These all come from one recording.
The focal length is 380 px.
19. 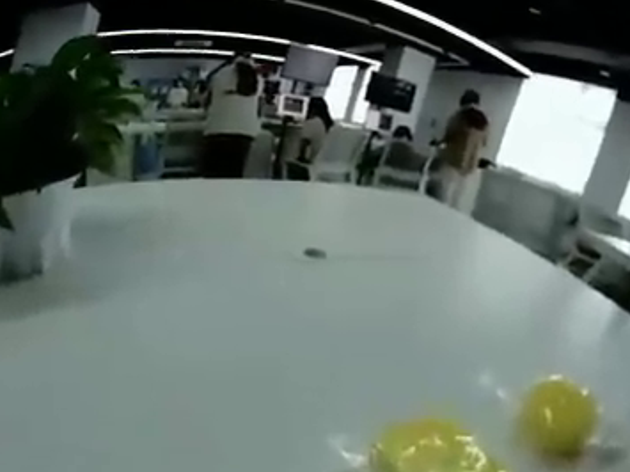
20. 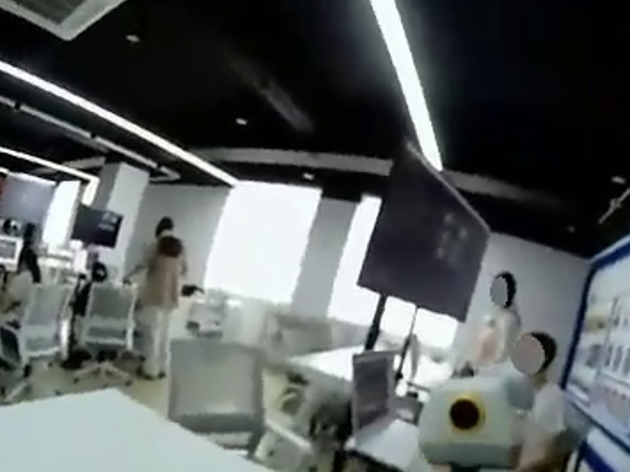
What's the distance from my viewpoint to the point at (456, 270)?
109.1 cm
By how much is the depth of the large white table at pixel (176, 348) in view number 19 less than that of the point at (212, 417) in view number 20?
102.1 cm
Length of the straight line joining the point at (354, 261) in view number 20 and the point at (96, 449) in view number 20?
432.9 cm
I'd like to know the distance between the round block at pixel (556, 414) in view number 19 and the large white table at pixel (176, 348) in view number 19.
36.9 cm
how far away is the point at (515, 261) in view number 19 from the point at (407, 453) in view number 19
73.8 cm
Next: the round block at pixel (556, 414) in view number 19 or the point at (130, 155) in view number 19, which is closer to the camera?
the round block at pixel (556, 414) in view number 19
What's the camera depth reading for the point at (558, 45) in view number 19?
347.0 cm
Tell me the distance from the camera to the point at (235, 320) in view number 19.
40.5 cm
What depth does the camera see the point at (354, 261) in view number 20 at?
488.5 cm
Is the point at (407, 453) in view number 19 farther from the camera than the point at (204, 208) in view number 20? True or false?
false
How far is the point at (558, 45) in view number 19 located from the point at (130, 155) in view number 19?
459.0 cm
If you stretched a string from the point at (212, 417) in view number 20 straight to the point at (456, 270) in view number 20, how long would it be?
110.1 cm
